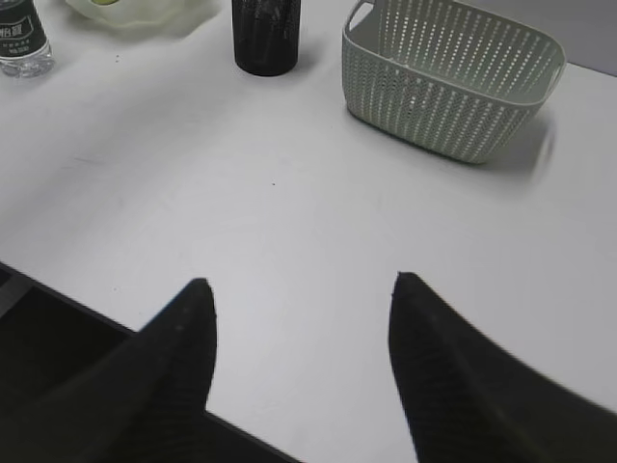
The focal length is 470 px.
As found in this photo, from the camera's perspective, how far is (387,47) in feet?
1.87

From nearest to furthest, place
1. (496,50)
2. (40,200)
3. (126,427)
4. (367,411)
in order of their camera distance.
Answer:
(126,427) → (367,411) → (40,200) → (496,50)

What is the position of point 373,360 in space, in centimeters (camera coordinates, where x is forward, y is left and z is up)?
(35.1, -4.7, -10.8)

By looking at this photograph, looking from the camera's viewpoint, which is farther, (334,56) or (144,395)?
(334,56)

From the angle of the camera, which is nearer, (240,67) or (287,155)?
(287,155)

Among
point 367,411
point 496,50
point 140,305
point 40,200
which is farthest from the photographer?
point 496,50

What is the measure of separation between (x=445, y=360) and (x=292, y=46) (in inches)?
20.52

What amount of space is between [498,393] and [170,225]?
37.7 centimetres

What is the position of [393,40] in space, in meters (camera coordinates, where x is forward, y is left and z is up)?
(0.565, -0.099, 0.207)

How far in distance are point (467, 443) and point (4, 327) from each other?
1.472 ft

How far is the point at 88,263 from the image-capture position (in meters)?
0.39

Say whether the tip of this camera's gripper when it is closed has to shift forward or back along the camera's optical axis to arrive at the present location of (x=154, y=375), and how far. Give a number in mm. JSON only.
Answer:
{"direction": "back", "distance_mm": 45}

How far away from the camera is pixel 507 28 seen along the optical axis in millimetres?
504

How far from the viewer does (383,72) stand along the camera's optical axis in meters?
0.45

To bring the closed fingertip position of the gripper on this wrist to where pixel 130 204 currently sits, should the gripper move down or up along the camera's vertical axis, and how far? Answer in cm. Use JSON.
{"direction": "up", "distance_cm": 3.4}

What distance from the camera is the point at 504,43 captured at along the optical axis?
514mm

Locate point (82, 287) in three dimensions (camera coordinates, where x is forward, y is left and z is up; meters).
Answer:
(0.374, 0.179, -0.058)

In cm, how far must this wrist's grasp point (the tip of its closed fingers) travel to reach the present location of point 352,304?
26.4

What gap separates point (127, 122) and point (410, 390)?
0.46 m

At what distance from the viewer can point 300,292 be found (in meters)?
0.38

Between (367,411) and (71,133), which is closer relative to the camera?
(367,411)

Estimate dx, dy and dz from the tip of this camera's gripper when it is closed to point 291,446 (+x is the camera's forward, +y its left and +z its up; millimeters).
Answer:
(190, 11, -126)

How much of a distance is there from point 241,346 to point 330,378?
0.226 feet

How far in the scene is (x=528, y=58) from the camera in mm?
507

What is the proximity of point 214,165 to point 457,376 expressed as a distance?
0.41m

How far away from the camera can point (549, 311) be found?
387 mm

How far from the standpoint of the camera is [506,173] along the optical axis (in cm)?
48.6
